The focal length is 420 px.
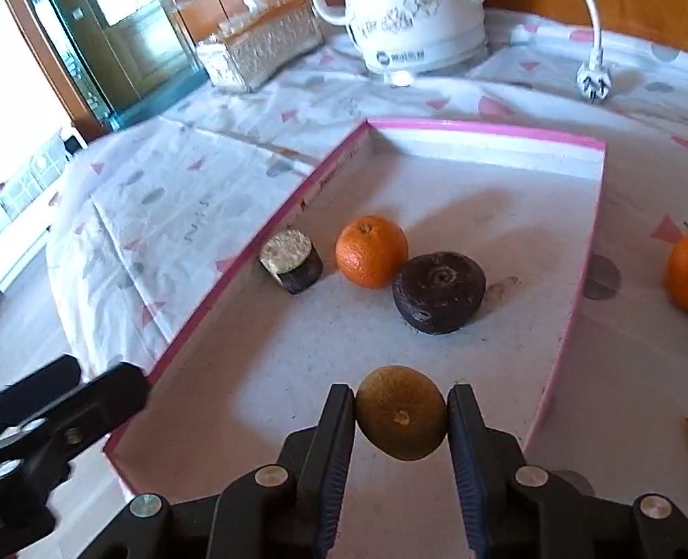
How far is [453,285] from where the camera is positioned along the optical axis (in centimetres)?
19.2

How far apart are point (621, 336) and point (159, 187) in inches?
18.94

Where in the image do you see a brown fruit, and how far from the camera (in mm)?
[400, 420], 105 mm

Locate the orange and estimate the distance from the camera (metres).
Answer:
(371,251), 0.214 metres

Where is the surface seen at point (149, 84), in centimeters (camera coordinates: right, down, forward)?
(-203.9, -195.7, 363.2)

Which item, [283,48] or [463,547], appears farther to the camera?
[283,48]

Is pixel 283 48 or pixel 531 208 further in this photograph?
pixel 283 48

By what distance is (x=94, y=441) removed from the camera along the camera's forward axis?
0.115 metres

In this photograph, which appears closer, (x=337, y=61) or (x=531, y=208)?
(x=531, y=208)

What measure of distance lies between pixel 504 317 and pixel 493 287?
2.0cm

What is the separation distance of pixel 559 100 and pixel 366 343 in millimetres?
244

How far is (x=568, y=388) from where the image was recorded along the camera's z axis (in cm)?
16.4

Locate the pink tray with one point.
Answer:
(576, 287)

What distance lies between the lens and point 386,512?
6.16 inches

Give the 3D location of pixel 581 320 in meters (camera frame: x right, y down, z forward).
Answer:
(0.116, 0.020, 0.182)

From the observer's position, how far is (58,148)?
1.942 m

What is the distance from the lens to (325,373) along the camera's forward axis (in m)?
0.213

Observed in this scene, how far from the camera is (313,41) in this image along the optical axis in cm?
59.7

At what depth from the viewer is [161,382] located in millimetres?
222

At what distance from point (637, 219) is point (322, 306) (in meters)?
0.199
